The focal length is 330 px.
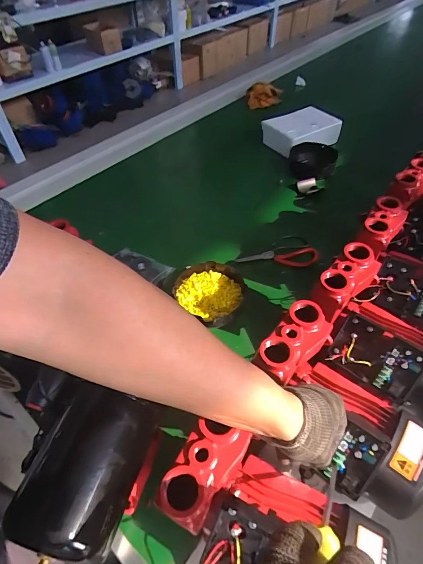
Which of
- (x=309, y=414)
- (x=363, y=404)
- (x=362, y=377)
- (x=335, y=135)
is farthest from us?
(x=335, y=135)

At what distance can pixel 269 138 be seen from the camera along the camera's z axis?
41.11 inches

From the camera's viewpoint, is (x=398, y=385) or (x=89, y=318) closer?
(x=89, y=318)

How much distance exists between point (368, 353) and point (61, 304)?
0.447 metres

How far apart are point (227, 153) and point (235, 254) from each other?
1.972 feet

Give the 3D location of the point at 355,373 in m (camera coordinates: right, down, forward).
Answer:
(0.218, 0.139, 0.497)

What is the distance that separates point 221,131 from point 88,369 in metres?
1.125

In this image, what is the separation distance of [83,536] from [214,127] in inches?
46.87

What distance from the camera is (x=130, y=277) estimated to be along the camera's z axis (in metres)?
0.238

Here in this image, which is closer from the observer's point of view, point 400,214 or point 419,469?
point 419,469

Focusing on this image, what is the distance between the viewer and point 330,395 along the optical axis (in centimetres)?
36.9

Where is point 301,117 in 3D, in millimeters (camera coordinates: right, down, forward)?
(279, -509, 1019)

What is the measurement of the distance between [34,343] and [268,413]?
0.202 meters

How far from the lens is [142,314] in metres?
0.234

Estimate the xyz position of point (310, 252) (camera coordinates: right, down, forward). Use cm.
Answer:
(22.6, -6.6, 74.9)

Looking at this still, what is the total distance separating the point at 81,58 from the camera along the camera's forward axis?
7.260ft

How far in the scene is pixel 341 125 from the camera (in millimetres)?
1009

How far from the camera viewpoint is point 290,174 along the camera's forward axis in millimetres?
1045

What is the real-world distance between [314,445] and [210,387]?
137 millimetres

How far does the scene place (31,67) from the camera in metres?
2.106

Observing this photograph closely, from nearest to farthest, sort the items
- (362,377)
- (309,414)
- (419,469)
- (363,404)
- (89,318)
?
1. (89,318)
2. (309,414)
3. (419,469)
4. (363,404)
5. (362,377)

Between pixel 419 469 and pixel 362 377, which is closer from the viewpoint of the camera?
pixel 419 469

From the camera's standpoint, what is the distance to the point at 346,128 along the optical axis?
1.057 metres
